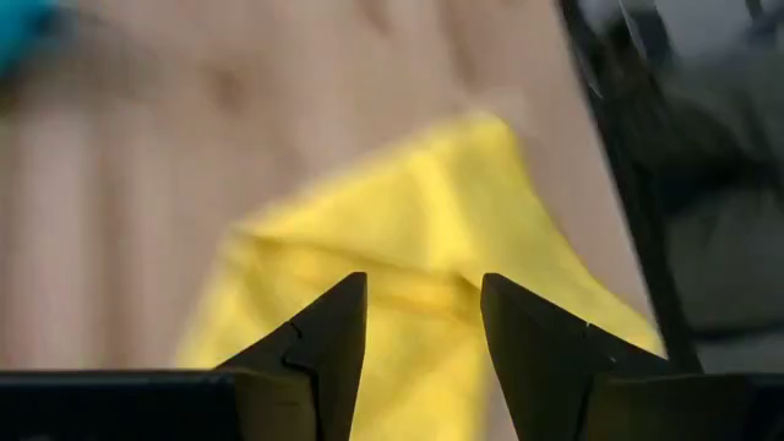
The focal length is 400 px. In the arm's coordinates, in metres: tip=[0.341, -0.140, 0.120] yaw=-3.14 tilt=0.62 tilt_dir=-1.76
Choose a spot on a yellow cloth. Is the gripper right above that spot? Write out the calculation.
Yellow cloth: at (431, 219)
Spot straight below the gripper: (385, 311)
Error right in the picture ≈ 0.028 m
Error up in the picture ≈ 0.055 m
Picture right, in the arm's axes = (cos(yaw), sin(yaw)) = (cos(-3.14), sin(-3.14)) = (-1.000, -0.002)
Picture up, in the arm's axes = (-sin(yaw), cos(yaw)) = (0.002, -1.000)
Move = error right · picture right + error up · picture up = 0.028 · (-1.000, -0.002) + 0.055 · (0.002, -1.000) = (-0.028, -0.055) m
Goal = tip + move = (0.341, -0.140) + (-0.028, -0.055) = (0.313, -0.195) m
Distance to move = √((-0.028)² + (-0.055)²) = 0.062 m
Lined up (within 0.02 m)? 0.062 ≥ 0.02, so no
